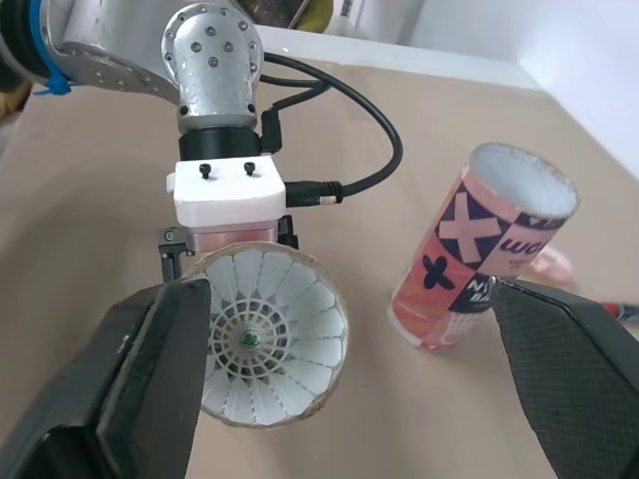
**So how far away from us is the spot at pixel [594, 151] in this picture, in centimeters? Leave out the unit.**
66.7

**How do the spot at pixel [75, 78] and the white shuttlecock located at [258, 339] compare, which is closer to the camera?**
white shuttlecock located at [258, 339]

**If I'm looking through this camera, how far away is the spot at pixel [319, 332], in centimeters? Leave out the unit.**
16.7

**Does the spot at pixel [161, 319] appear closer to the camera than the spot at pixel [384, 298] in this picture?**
yes

